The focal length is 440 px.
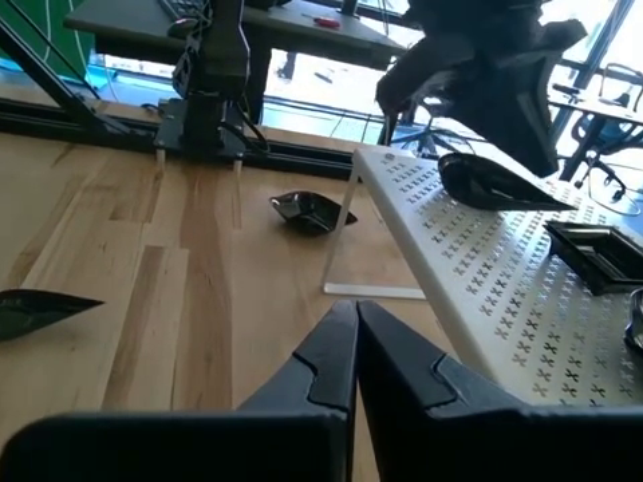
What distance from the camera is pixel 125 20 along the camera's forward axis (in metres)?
0.962

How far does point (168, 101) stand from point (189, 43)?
0.192 m

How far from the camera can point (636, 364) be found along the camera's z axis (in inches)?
8.19

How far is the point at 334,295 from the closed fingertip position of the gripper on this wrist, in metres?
0.339

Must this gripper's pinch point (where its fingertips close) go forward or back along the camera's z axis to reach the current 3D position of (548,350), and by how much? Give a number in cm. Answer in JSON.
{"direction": "forward", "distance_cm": 9.4}

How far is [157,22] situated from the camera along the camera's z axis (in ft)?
3.383

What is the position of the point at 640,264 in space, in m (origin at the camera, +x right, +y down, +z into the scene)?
(0.198, 0.014, 0.267)

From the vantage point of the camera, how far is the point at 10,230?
0.411 meters

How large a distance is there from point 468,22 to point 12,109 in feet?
1.978

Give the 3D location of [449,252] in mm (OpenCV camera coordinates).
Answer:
(76, 7, 259)

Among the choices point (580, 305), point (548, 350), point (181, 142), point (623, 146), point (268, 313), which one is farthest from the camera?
point (623, 146)

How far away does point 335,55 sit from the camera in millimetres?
1040

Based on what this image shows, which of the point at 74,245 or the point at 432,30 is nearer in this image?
the point at 432,30

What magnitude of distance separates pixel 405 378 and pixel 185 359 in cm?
30.6

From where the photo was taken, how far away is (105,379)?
1.012 feet

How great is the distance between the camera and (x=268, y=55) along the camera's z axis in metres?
1.020

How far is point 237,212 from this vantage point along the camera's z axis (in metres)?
0.536

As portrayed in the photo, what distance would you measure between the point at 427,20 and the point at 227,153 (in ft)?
1.301

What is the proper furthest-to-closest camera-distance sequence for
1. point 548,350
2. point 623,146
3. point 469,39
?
1. point 623,146
2. point 469,39
3. point 548,350

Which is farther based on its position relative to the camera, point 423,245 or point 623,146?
point 623,146

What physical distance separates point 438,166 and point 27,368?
0.338 meters

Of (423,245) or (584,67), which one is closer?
(423,245)

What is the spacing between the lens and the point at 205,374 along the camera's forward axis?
1.093ft

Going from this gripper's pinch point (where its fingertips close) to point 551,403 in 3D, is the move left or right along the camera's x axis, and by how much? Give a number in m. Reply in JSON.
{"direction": "right", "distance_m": 0.084}

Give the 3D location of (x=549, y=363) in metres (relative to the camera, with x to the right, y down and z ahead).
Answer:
(0.104, 0.056, 0.197)

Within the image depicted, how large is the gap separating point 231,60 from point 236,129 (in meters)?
0.114

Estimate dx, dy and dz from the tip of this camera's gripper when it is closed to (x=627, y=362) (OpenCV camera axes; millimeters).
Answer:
(138, 40, 99)
